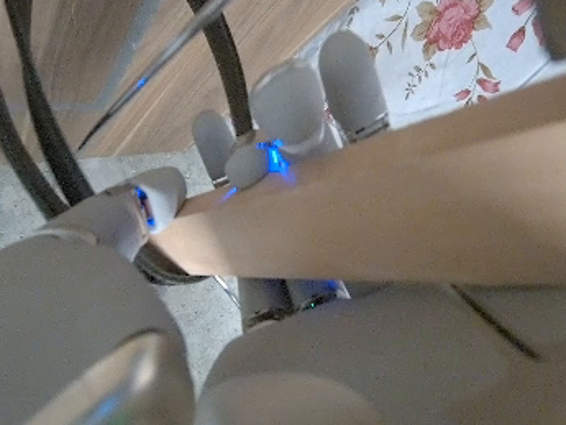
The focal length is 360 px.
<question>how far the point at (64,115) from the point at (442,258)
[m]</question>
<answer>0.613</answer>
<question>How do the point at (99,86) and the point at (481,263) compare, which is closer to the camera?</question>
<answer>point at (481,263)</answer>
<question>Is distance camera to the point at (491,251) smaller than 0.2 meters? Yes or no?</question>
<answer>Yes</answer>
